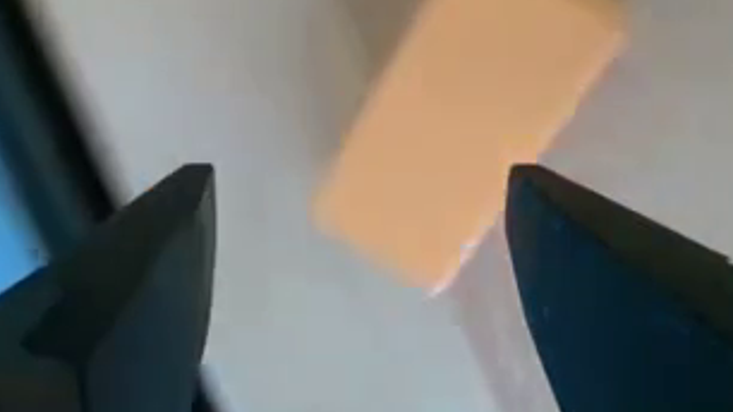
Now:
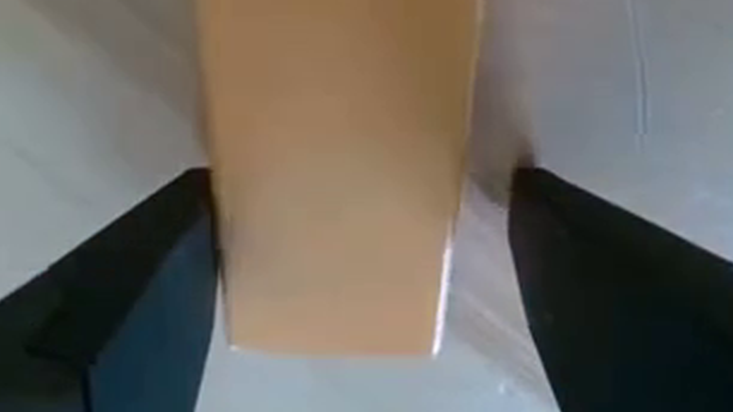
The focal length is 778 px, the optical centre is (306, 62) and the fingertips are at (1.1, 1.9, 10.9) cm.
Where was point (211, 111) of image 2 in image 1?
[393, 63]
